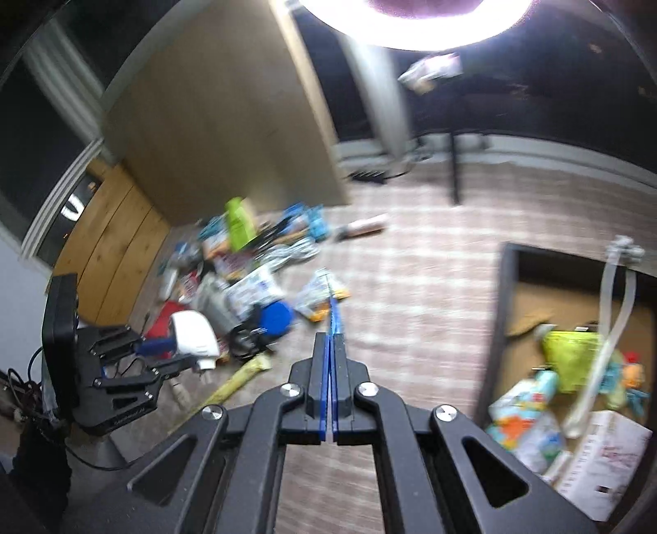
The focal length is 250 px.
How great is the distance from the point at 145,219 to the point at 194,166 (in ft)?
0.91

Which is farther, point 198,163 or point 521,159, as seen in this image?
point 198,163

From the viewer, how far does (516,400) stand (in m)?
0.17

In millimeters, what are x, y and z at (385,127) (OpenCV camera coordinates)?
(99, -245, 368)

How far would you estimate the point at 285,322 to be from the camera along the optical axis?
0.32 meters

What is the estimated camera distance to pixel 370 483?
0.646 feet

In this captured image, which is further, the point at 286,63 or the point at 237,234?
the point at 237,234

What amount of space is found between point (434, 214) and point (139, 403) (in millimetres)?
404

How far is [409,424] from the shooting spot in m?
0.06

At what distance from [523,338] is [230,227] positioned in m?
0.46

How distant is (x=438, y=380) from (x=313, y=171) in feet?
1.08

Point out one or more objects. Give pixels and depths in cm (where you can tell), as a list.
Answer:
- blue packet (333, 312)
- dark box (498, 329): 19.4 cm

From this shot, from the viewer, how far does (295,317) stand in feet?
1.07

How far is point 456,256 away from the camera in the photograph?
29.1 centimetres

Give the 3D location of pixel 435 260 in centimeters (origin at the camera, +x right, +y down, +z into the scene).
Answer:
(13.8, -1.6, 30.0)

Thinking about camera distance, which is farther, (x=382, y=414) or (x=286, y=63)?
(x=286, y=63)

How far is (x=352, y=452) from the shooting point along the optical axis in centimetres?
22.3

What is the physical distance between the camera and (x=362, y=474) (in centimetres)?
20.6
